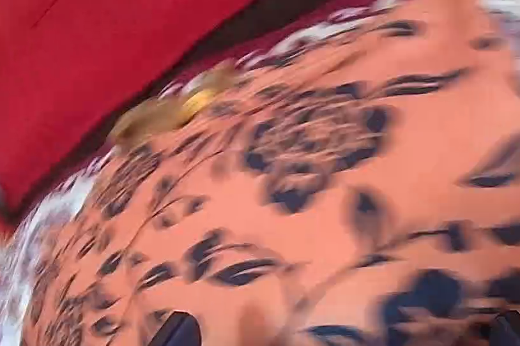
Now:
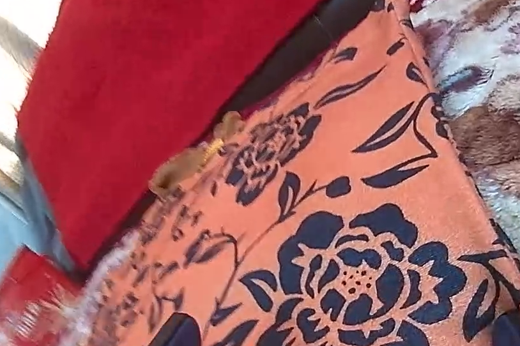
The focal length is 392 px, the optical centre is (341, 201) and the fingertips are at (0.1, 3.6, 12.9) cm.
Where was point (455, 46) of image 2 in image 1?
out of view
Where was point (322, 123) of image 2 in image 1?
[397, 124]
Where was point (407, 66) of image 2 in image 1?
[507, 75]
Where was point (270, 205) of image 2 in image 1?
[338, 230]
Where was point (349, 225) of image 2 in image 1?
[479, 292]
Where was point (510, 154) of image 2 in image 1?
out of view
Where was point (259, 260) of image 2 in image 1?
[340, 312]
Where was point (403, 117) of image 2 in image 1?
[519, 148]
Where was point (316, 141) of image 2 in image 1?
[396, 150]
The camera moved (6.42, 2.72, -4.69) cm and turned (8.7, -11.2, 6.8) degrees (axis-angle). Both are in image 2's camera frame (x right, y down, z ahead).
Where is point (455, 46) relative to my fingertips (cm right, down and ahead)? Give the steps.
In image 1: out of view, so can't triangulate
Estimated depth ≈ 22.2 cm
Right of the camera ≈ 7.1 cm
Down from the camera ≈ -9.6 cm
From the fingertips = (right, down, depth) − fingertips = (7.1, -9.6, 22.2) − (0.1, 3.6, 12.9) = (7.0, -13.2, 9.3) cm
Is that point where the fingertips would close? no
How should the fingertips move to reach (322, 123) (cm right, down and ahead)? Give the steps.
In image 1: (397, 124)
Lens distortion: small
With the camera's turn undone = (397, 124) rotated by (-8.7, 11.2, -6.8) degrees = (470, 172)
Parallax in x = 470 − 322 = 148 px
Pixels from centre = 470 − 341 = 129 px
Depth = (focal length × move right − pixels from centre × move ahead) / parallax = (392 × 6.42 − 129 × (-4.69)) / 148 = (2516.64 − (-605.01)) / 148 = 3121.65 / 148 = 21.1 cm
Right of the camera = (x − centre x) × depth / focal length = (322 − 341) × 21.1 / 392 = -1.0 cm
Down from the camera = (y − centre y) × depth / focal length = (123 − 201) × 21.1 / 392 = -4.2 cm
From the fingertips = (right, down, depth) − fingertips = (-1.0, -4.2, 21.1) − (0.1, 3.6, 12.9) = (-1.1, -7.8, 8.2) cm
Is that point where the fingertips would close? no
